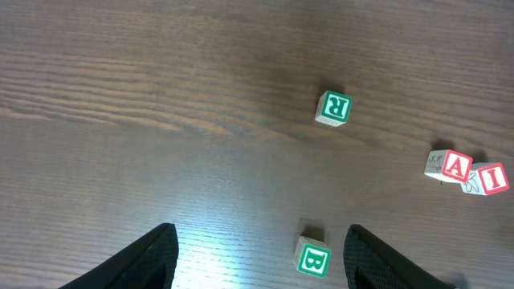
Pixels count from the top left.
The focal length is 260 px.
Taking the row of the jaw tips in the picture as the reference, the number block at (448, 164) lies above it.
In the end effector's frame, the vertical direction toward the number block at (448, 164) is down.
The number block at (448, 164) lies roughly 28.2 cm from the fingertips.
